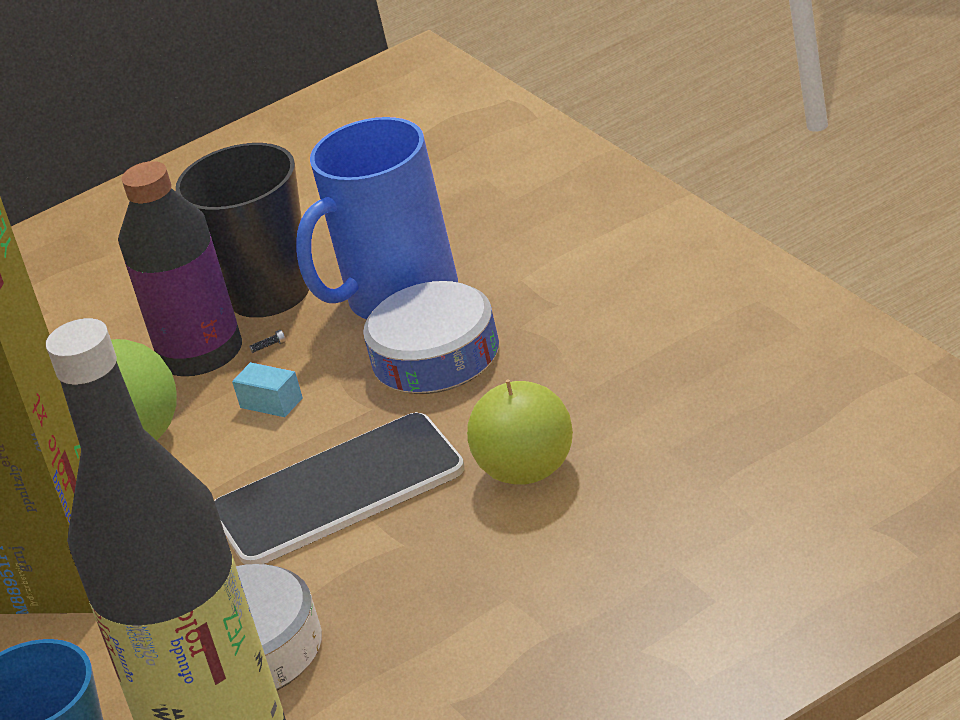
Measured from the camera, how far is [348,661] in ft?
4.74

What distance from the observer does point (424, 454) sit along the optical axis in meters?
1.58

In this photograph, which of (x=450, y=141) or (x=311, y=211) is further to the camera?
(x=450, y=141)

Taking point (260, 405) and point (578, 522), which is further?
point (260, 405)

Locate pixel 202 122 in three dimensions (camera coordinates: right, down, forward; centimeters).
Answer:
(-23.0, -19.7, 210.8)

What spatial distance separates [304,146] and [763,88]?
1646mm

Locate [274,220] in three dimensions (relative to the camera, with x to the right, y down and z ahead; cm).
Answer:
(-13.8, -9.4, 170.5)

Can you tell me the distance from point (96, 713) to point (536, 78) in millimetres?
2374

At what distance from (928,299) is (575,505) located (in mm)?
1574

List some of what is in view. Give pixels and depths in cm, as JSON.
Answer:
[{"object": "phone", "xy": [337, 488], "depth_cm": 156.5}, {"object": "cup", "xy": [251, 223], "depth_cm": 169.7}]

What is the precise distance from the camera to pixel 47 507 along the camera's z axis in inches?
58.23

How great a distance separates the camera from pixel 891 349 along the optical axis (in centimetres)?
158.4

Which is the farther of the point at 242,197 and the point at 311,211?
the point at 242,197

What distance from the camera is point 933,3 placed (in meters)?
3.58

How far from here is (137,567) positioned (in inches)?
49.10

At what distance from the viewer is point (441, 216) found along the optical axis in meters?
1.71

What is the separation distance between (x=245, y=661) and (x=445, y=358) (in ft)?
1.19

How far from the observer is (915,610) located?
138.9cm
